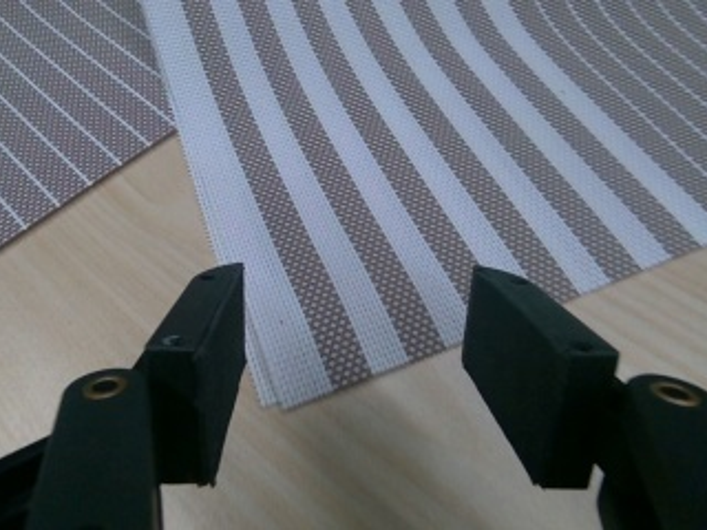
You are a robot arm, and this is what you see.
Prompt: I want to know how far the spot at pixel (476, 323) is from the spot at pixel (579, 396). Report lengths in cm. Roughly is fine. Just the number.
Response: 3

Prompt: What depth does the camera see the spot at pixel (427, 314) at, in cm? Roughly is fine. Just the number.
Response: 15

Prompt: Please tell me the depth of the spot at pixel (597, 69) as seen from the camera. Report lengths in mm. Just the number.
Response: 206

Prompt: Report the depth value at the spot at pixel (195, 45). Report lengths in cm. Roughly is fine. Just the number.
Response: 20

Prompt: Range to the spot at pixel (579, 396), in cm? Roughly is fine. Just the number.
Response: 7

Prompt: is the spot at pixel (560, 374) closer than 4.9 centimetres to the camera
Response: No.

